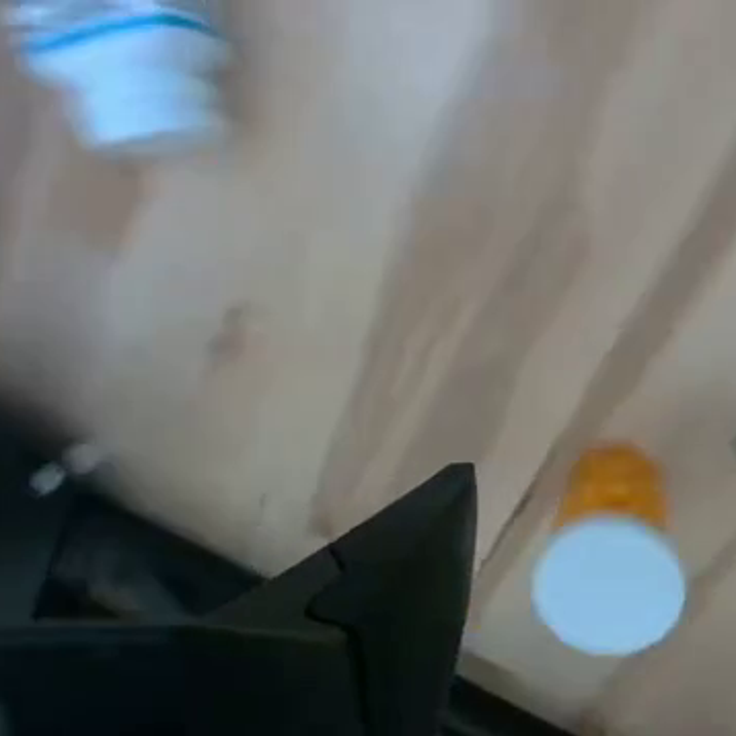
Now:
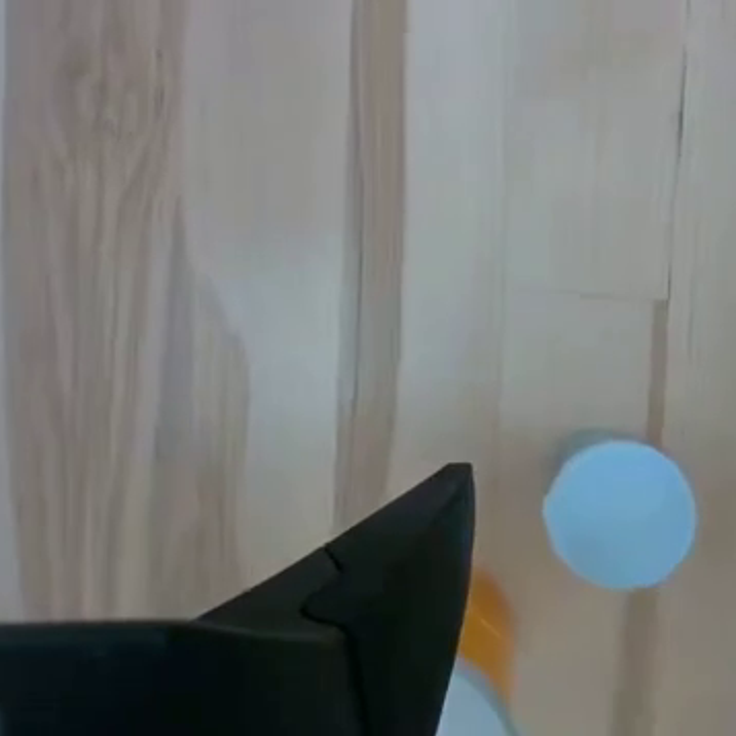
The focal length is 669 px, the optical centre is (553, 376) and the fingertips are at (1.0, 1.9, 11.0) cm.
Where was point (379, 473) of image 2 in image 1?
[612, 402]
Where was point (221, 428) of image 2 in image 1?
[537, 308]
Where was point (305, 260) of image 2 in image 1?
[659, 206]
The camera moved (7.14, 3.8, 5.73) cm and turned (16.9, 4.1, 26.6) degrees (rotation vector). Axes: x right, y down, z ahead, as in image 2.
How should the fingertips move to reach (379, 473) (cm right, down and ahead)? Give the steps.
In image 1: (612, 402)
Lens distortion: small
Without the rotation = (612, 402) rotated by (-16.9, -4.1, -26.6) degrees = (619, 580)
Disparity in x = 619 - 379 = 240 px
Pixels from centre = 619 - 553 = 66 px
Depth = (focal length · move right - pixels from centre · move ahead) / disparity = (669 · 7.14 - 66 · 5.73) / 240 = (4776.66 - 378.18) / 240 = 4398.48 / 240 = 18.3 cm
Right of the camera = (x - centre x) · depth / focal length = (379 - 553) · 18.3 / 669 = -4.8 cm
Down from the camera = (y - centre y) · depth / focal length = (473 - 376) · 18.3 / 669 = 2.7 cm
From the fingertips = (right, down, depth) - fingertips = (-4.8, 2.7, 18.3) - (1.0, 1.9, 11.0) = (-5.8, 0.8, 7.3) cm
If I closed now, would that point be between the fingertips? no
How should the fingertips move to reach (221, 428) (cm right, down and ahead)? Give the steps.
In image 1: (537, 308)
Lens distortion: small
Without the rotation = (537, 308) rotated by (-16.9, -4.1, -26.6) degrees = (506, 526)
Disparity in x = 506 - 221 = 285 px
Pixels from centre = 506 - 553 = -47 px
Depth = (focal length · move right - pixels from centre · move ahead) / disparity = (669 · 7.14 - (-47) · 5.73) / 285 = (4776.66 - (-269.31)) / 285 = 5045.97 / 285 = 17.7 cm
Right of the camera = (x - centre x) · depth / focal length = (221 - 553) · 17.7 / 669 = -8.8 cm
Down from the camera = (y - centre y) · depth / focal length = (428 - 376) · 17.7 / 669 = 1.4 cm
From the fingertips = (right, down, depth) - fingertips = (-8.8, 1.4, 17.7) - (1.0, 1.9, 11.0) = (-9.8, -0.5, 6.7) cm
If I closed now, would that point be between the fingertips? no
